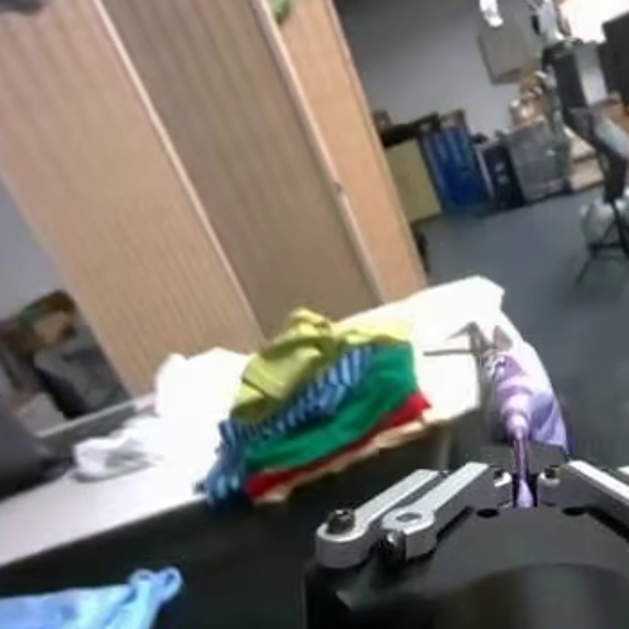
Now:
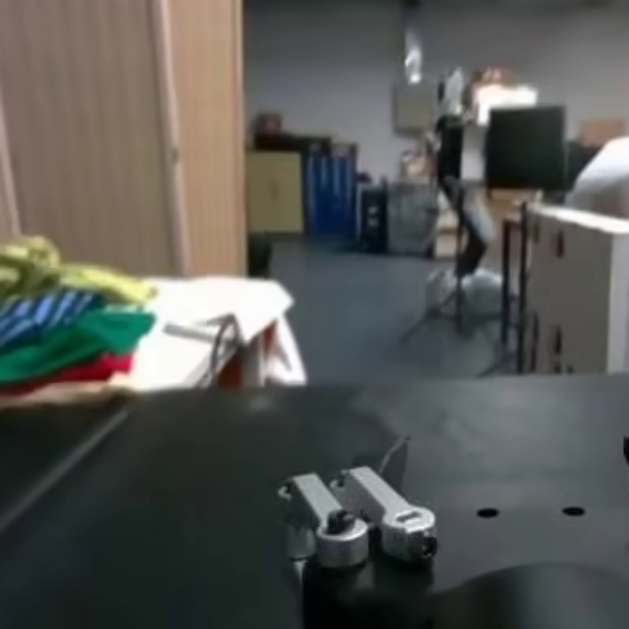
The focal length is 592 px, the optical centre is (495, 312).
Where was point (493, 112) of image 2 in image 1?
[606, 24]
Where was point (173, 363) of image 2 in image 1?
[455, 385]
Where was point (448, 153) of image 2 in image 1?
[565, 84]
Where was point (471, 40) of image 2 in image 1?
out of view
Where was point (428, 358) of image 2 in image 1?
[610, 293]
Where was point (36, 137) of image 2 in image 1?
[229, 215]
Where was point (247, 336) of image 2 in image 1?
[489, 337]
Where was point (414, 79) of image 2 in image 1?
[495, 23]
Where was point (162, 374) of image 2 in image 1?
[454, 397]
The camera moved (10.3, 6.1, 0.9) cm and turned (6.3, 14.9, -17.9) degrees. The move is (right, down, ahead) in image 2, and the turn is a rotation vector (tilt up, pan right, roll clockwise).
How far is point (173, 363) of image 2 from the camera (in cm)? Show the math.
Match in image 1: (455, 385)
Lens distortion: small
Without the rotation = (455, 385) rotated by (-6.3, -14.9, 17.9) degrees = (261, 415)
Disparity in x = 261 - 173 = 88 px
Pixels from centre = 261 - 495 = -234 px
Depth = (focal length * move right - pixels from centre * move ahead) / disparity = (592 * 10.3 - (-234) * 0.9) / 88 = (6097.6 - (-210.6)) / 88 = 6308.2 / 88 = 71.7 cm
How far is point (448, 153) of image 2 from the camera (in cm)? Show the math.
Match in image 1: (565, 84)
Lens distortion: small
Without the rotation = (565, 84) rotated by (-6.3, -14.9, 17.9) degrees = (467, 165)
Disparity in x = 467 - 448 = 19 px
Pixels from centre = 467 - 495 = -28 px
Depth = (focal length * move right - pixels from centre * move ahead) / disparity = (592 * 10.3 - (-28) * 0.9) / 19 = (6097.6 - (-25.2)) / 19 = 6122.8 / 19 = 322.3 cm
